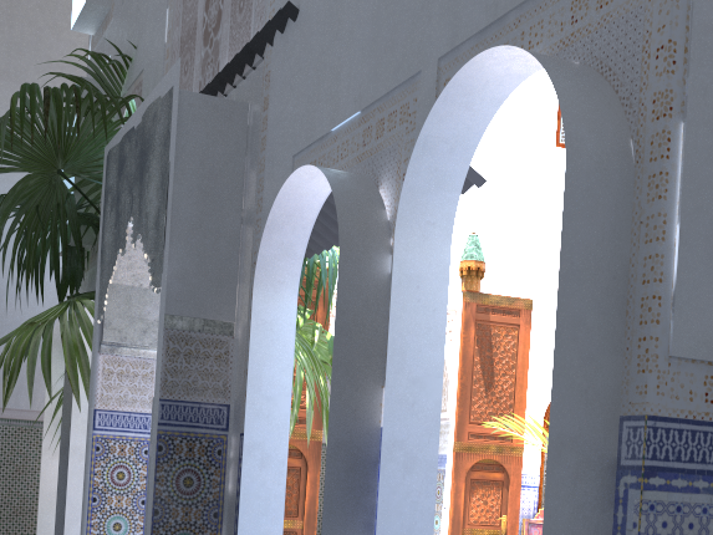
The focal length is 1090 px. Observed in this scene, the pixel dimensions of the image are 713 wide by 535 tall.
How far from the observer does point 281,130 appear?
12.3ft

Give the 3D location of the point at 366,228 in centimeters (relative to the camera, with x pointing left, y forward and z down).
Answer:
(-3, 288, -10)

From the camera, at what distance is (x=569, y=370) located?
190 cm

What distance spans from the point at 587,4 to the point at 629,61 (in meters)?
0.21

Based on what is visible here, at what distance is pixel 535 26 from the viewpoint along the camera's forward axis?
240 cm

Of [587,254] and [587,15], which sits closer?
[587,254]

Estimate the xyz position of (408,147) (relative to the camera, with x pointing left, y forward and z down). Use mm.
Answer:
(-132, 2875, -295)

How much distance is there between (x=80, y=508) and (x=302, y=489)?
6.49 feet

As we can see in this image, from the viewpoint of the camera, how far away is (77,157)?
584 cm

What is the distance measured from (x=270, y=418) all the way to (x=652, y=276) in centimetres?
169

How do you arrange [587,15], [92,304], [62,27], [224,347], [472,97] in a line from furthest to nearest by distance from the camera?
1. [62,27]
2. [92,304]
3. [224,347]
4. [472,97]
5. [587,15]

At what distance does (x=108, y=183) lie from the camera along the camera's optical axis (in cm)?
485

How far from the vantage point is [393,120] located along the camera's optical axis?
117 inches

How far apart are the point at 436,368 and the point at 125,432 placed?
2648mm

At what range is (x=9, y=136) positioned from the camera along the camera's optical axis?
557cm

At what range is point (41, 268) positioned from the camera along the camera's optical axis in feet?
19.4

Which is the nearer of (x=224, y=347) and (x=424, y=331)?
(x=424, y=331)

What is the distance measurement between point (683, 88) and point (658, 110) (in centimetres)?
6

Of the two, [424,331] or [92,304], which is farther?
[92,304]

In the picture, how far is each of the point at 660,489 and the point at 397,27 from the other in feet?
5.20

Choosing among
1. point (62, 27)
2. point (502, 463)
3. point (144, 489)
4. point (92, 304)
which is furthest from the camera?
point (62, 27)

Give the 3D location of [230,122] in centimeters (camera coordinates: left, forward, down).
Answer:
(45, 410, -51)

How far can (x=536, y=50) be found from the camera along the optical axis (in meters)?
2.39
